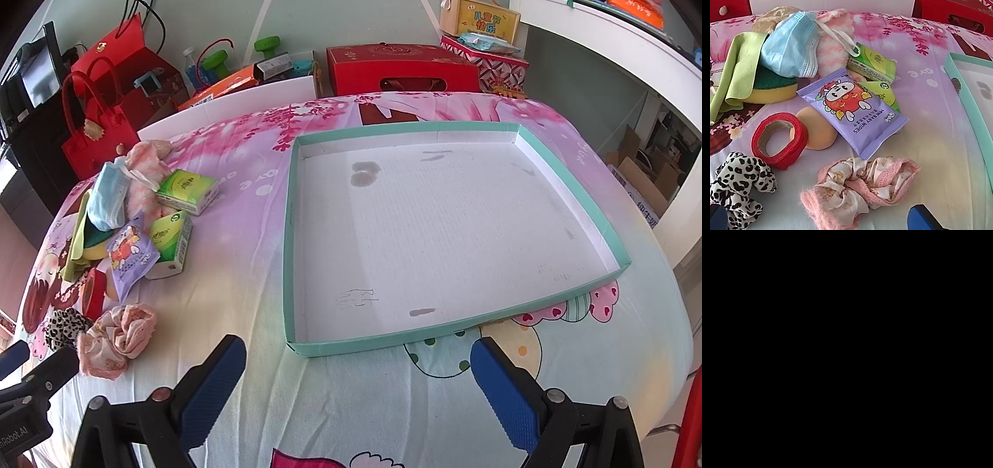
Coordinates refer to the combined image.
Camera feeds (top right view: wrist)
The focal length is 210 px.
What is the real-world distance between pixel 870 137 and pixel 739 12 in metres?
0.48

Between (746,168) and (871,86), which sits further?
(871,86)

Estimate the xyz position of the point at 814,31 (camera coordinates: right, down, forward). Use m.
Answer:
(-0.040, -0.099, 0.235)

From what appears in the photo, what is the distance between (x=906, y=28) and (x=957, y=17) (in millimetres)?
273

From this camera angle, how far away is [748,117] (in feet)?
0.75

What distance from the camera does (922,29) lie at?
1.394 feet

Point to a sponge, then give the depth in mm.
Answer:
(770, 87), 221 mm

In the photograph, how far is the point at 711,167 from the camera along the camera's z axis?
0.594ft

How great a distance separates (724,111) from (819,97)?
0.12m

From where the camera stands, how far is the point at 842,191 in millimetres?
154

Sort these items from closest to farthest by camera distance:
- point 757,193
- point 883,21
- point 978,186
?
point 757,193
point 978,186
point 883,21

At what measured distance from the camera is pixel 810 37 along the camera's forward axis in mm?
233

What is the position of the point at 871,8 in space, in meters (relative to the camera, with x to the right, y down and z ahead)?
(0.056, -0.259, 0.475)

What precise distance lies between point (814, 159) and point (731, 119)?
0.12 meters

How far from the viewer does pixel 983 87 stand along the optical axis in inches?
12.38

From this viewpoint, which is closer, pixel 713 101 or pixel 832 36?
pixel 713 101

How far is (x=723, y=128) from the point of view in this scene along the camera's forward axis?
21.4 cm

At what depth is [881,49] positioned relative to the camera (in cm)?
34.8
